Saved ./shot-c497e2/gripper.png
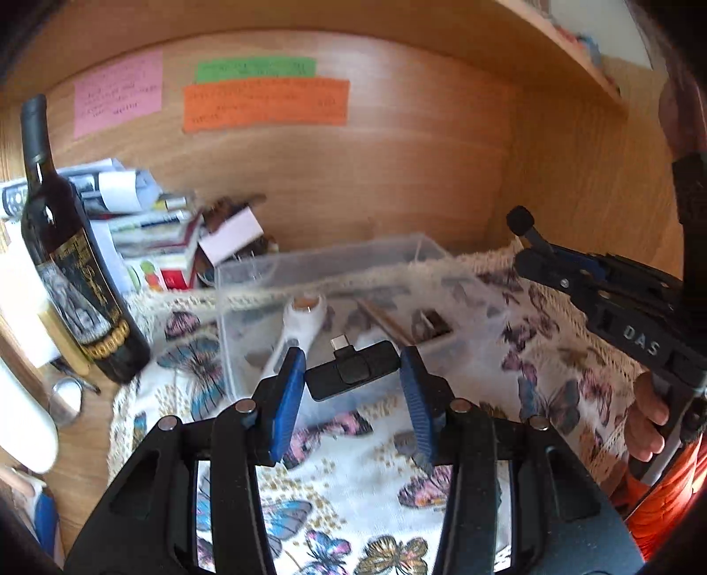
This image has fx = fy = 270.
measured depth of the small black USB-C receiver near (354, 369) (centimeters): 11.4
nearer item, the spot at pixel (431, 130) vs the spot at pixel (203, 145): spot at pixel (203, 145)
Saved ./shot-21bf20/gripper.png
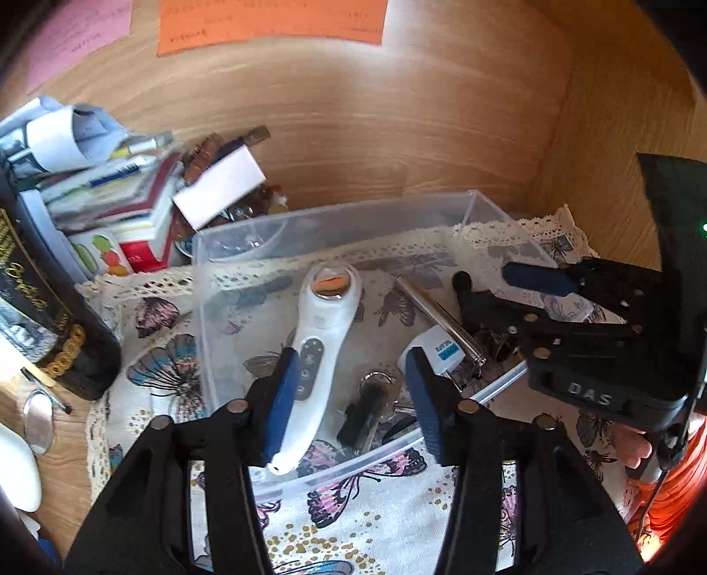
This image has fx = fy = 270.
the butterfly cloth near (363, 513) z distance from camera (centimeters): 11.9
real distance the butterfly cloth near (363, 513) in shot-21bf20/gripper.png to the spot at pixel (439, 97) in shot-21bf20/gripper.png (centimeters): 37.7
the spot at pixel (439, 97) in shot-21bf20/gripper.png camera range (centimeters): 24.0
